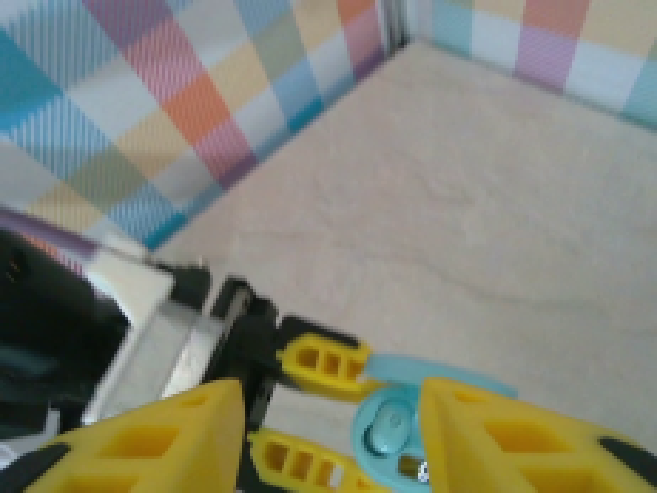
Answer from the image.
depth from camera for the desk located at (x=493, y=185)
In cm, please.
56.4 cm.
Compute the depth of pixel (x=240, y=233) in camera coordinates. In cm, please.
63.9 cm.
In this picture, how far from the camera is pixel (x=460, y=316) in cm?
48.4 cm.
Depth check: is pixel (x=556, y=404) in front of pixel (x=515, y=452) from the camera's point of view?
No.
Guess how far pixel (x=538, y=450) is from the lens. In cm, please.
6.9 cm.
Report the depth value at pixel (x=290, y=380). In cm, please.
19.7 cm.
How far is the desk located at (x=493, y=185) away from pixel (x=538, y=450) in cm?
54.8 cm.
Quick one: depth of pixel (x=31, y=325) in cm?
16.4 cm.
